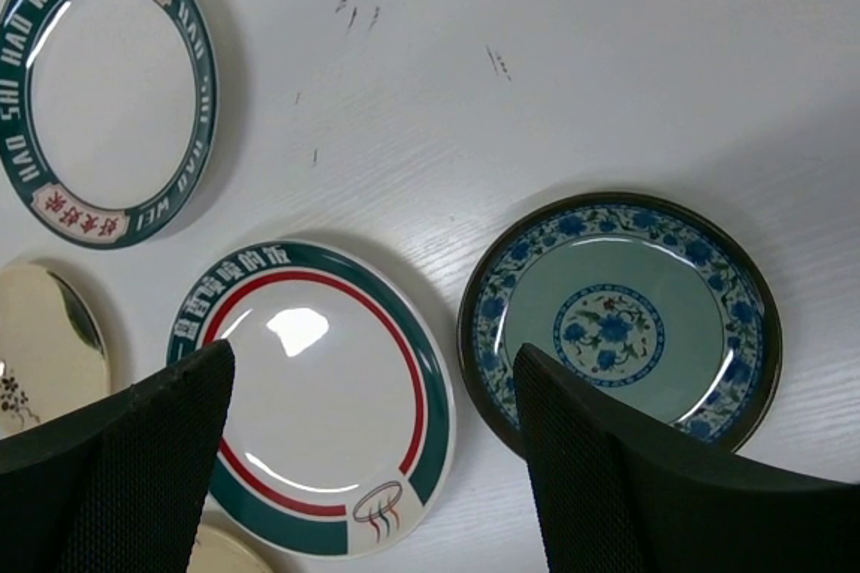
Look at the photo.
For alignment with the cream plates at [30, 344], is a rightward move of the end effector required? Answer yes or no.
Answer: No.
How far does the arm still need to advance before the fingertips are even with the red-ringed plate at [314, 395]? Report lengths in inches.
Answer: 4
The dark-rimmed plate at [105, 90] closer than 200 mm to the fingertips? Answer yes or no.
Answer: No.
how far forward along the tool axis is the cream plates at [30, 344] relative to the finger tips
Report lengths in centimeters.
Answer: 17
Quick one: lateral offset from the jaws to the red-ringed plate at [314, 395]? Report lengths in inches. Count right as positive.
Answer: -2
